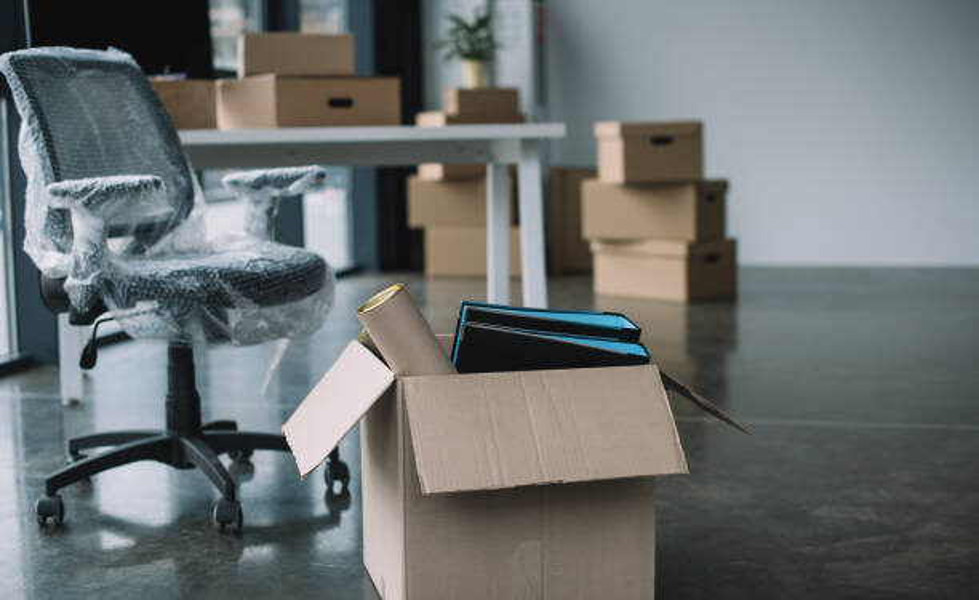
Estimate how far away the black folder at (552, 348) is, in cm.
149.7
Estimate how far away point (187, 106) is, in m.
2.834
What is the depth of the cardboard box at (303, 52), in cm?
281.4
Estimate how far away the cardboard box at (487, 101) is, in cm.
555.5
